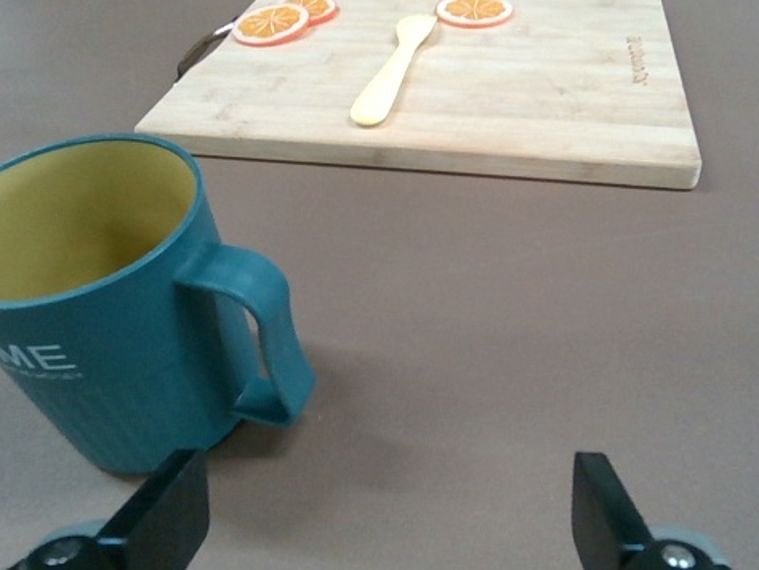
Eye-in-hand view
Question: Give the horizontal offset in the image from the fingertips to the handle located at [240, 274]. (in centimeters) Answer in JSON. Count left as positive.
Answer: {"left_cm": 4.6}

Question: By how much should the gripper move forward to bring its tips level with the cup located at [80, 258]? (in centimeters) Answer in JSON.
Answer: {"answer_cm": 8.1}

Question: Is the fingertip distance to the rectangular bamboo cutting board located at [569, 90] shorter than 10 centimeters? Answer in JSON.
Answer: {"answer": false}

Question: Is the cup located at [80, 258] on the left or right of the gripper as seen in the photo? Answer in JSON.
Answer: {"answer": "left"}

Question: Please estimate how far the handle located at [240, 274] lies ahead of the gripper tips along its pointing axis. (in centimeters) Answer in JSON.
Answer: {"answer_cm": 2.5}

